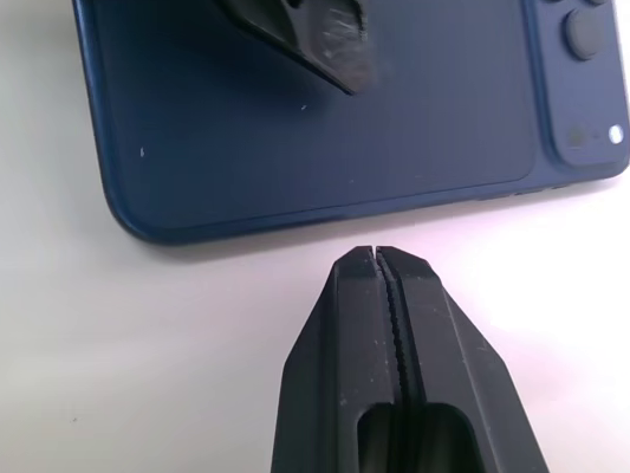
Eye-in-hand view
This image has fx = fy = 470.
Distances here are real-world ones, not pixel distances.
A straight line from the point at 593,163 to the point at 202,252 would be 13 cm long.
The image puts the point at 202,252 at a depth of 11 cm.
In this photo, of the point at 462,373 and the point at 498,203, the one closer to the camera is the point at 462,373.
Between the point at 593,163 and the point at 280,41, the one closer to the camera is the point at 280,41.
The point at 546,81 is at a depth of 15 cm.
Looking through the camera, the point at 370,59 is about 11 cm away.
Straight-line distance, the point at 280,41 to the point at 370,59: 3 cm.
